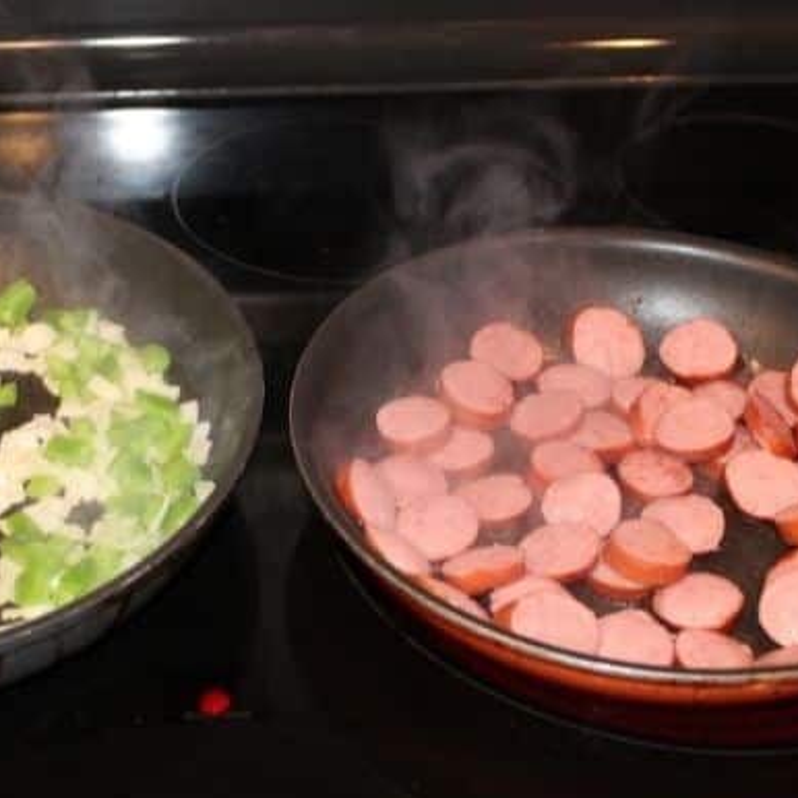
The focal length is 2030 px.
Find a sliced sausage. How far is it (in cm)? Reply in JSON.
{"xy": [699, 602], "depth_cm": 76.1}
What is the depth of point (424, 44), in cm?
101.8
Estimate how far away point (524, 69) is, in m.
1.026
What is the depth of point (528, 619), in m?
0.748
